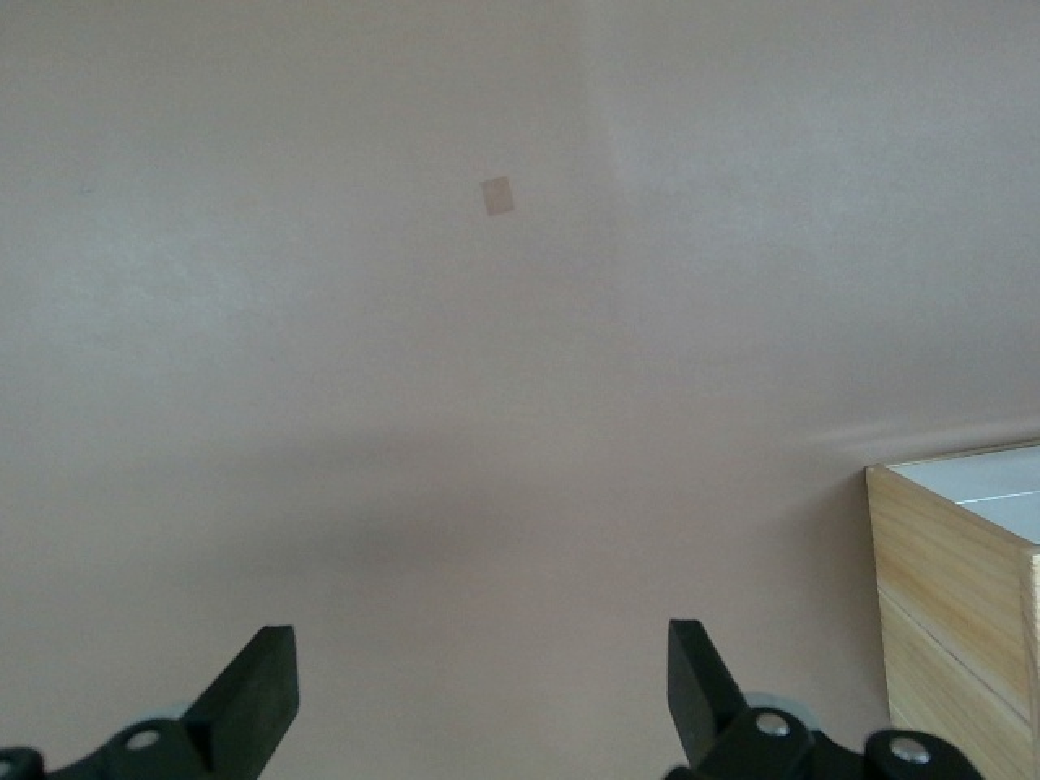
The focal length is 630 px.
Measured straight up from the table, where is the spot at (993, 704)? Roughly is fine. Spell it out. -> Six inches.
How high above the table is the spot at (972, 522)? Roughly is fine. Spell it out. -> Six inches.
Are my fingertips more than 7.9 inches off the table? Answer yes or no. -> Yes.
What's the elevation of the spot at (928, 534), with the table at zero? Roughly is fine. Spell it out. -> Four inches.
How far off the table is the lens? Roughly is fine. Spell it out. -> Twenty-two inches.
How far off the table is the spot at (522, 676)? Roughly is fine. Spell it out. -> Zero inches.
